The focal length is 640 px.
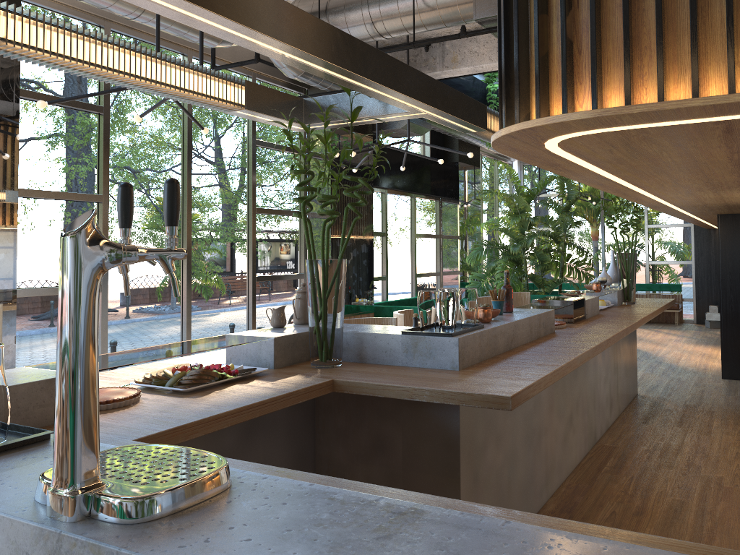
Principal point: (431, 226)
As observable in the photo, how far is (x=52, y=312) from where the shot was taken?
546cm

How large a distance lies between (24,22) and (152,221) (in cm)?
441

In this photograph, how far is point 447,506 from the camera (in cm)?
138

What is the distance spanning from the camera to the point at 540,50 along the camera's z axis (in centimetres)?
226

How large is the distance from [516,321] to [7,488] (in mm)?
2842

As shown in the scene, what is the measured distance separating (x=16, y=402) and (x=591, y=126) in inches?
81.1

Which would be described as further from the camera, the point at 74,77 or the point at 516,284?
the point at 516,284

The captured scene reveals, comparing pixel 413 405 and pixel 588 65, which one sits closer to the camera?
pixel 588 65

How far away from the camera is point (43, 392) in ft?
6.81

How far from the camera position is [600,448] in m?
5.17

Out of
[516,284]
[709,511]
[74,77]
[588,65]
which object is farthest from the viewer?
[516,284]

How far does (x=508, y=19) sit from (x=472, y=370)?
1.55 metres

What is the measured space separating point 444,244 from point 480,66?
446 cm

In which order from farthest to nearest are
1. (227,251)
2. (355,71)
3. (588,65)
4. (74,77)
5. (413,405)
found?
(227,251) > (74,77) > (413,405) > (355,71) > (588,65)

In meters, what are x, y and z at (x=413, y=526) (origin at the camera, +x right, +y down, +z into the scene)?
(-0.02, 0.44, 0.93)

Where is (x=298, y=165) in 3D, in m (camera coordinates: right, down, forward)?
(-0.67, -0.31, 3.24)

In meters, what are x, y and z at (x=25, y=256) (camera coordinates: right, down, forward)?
(-3.33, 0.25, 5.27)

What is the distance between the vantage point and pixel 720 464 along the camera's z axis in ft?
15.6

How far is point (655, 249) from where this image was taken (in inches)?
564

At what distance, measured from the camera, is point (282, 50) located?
2249 mm

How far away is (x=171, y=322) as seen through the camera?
21.5 feet

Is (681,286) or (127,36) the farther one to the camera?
(681,286)

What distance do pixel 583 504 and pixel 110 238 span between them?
4.68 m
